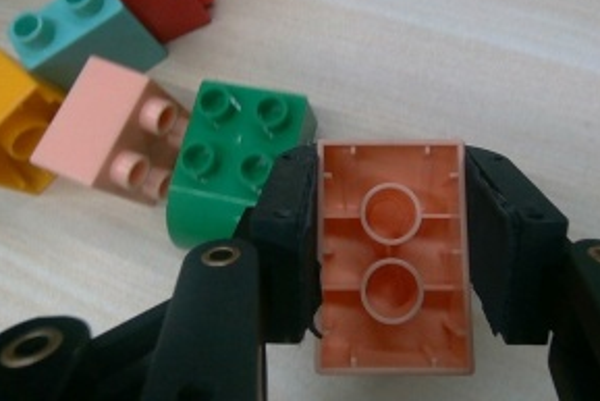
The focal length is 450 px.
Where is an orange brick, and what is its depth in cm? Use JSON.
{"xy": [393, 254], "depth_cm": 9.0}
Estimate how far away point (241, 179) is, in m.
0.117
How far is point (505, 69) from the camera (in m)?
0.144
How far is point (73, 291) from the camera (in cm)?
13.5
